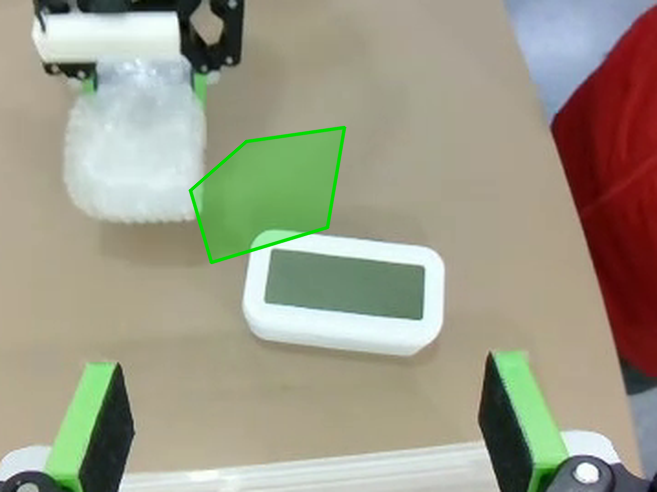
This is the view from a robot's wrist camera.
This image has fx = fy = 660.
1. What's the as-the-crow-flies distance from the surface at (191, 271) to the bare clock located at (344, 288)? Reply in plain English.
In the real scene, the surface at (191, 271) and the bare clock located at (344, 288) are separated by 4.9 inches, point to point.
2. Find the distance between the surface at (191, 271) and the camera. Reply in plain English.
In this image, the depth of the surface at (191, 271) is roughly 19.6 inches.
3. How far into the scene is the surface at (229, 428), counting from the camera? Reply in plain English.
Along the camera's viewing axis, the surface at (229, 428) is 17.9 inches out.
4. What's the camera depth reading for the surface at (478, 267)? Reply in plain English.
The z-distance from the camera to the surface at (478, 267) is 20.4 inches.
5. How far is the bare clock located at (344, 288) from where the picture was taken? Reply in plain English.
From the lens, the bare clock located at (344, 288) is about 17.9 inches away.
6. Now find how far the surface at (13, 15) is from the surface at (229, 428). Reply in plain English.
A straight line from the surface at (229, 428) to the surface at (13, 15) would be 17.7 inches long.
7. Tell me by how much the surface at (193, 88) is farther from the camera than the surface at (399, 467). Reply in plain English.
From the viewpoint, the surface at (193, 88) is farther than the surface at (399, 467) by approximately 4.0 inches.
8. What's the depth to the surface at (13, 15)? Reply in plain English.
The surface at (13, 15) has a depth from the camera of 23.0 inches.
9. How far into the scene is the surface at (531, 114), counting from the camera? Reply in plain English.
Seen from the camera, the surface at (531, 114) lies at a depth of 22.9 inches.
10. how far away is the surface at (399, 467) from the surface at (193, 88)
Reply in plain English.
The vector from the surface at (193, 88) to the surface at (399, 467) has a length of 11.5 inches.
